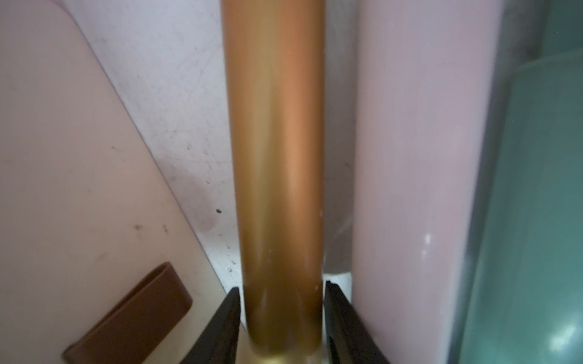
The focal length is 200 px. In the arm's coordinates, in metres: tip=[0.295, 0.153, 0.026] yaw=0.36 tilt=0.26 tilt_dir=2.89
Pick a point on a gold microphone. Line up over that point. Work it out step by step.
Gold microphone: pixel (278, 158)
Going straight down, the gripper lands at: (283, 297)
Offset right in the image ≈ 0.001 m
Offset up in the image ≈ 0.064 m
Image right, in the arm's axes = (cos(yaw), sin(yaw)) = (cos(0.36), sin(0.36)) = (0.936, 0.352)
Image up, in the arm's axes = (-sin(yaw), cos(yaw)) = (-0.352, 0.936)
Move = offset right × image right + offset up × image up = 0.001 × (0.936, 0.352) + 0.064 × (-0.352, 0.936) = (-0.022, 0.060) m
New position = tip + move = (0.295, 0.153) + (-0.022, 0.060) = (0.273, 0.213) m
Distance to move = √((-0.022)² + 0.060²) = 0.064 m
Already lined up (within 0.02 m)? 0.064 ≥ 0.02, so no
